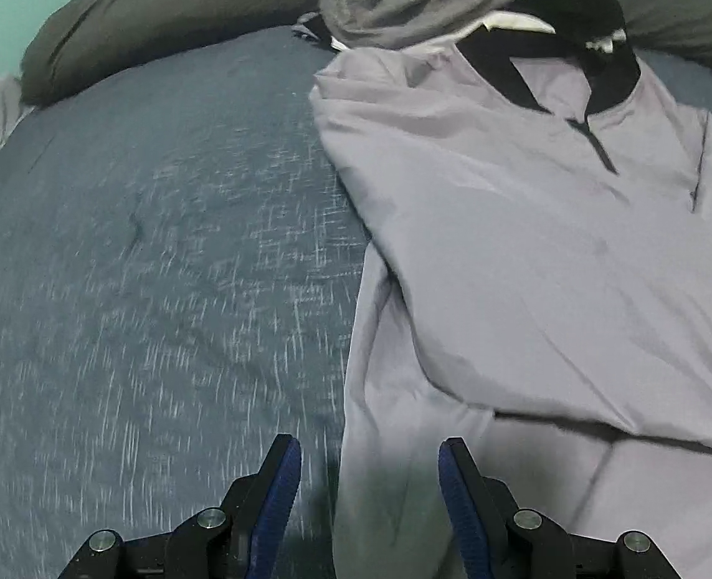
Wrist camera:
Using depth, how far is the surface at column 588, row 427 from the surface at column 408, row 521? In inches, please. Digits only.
3.6
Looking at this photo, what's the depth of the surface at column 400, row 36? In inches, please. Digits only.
14.6
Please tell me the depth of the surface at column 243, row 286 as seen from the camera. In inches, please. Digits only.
8.9
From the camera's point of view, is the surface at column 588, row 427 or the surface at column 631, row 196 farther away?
surface at column 631, row 196
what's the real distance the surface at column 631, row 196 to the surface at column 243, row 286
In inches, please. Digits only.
11.0
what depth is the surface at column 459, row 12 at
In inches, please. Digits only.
13.5
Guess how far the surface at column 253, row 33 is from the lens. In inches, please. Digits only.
21.8
